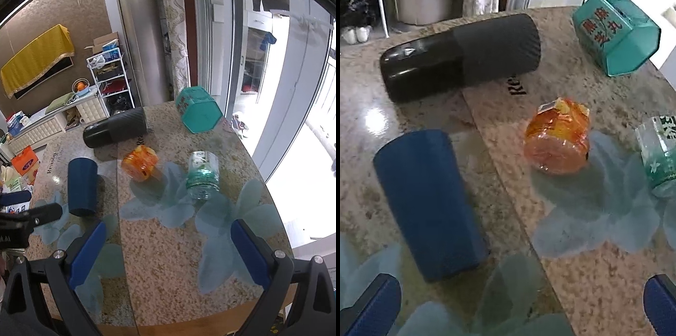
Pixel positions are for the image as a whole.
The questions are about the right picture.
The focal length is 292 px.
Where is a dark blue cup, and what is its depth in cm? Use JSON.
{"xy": [428, 205], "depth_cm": 21.3}
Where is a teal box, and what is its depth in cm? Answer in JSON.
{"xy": [615, 32], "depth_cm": 32.2}
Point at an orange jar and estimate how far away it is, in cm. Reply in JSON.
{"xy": [559, 144], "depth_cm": 25.8}
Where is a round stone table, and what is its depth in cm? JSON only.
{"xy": [608, 286], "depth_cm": 27.6}
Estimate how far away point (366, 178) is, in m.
0.274
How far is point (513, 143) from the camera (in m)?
0.320
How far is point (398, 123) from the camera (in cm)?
30.5
